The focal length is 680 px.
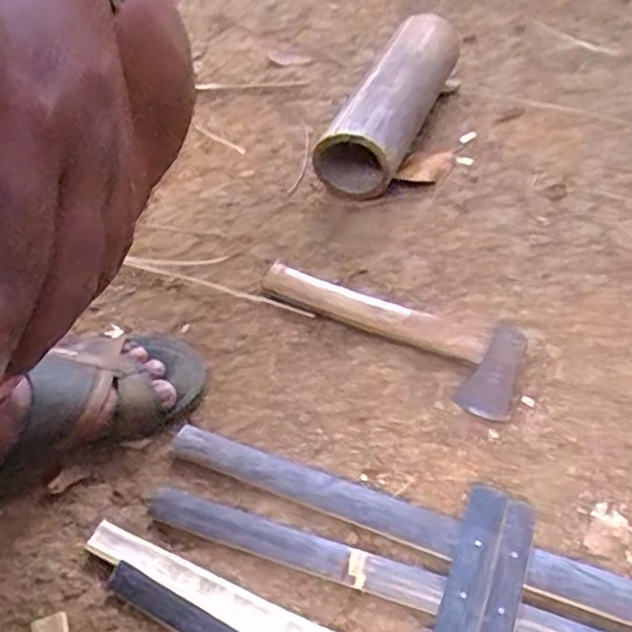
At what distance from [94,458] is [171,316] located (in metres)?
0.18

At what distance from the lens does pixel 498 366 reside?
0.63 meters

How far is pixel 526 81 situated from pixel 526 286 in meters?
0.38

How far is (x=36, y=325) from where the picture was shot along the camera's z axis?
0.21 meters

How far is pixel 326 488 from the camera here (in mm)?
563

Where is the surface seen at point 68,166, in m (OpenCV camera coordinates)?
(-0.078, -0.047, 0.213)

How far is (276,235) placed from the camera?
2.595ft

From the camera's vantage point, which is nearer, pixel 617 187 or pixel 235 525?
pixel 235 525

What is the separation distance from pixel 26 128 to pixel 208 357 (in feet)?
1.59

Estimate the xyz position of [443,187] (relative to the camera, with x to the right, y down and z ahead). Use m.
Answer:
(0.156, -0.157, 0.825)

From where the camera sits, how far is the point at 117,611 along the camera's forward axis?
0.51m

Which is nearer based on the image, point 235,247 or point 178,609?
point 178,609

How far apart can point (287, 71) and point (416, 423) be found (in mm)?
633

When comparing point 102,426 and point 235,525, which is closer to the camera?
point 235,525

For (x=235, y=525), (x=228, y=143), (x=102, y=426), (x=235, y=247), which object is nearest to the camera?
(x=235, y=525)

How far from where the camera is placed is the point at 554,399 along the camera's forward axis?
61.5cm

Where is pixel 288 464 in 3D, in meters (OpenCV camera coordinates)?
(-0.024, 0.128, 0.587)

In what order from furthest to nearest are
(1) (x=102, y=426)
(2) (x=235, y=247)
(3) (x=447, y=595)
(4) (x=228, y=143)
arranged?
(4) (x=228, y=143), (2) (x=235, y=247), (1) (x=102, y=426), (3) (x=447, y=595)

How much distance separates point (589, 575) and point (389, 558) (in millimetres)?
146

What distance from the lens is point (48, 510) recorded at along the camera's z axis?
1.904 ft

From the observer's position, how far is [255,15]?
119.9 centimetres

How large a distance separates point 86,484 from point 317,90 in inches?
26.08

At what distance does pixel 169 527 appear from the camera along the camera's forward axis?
55.8cm
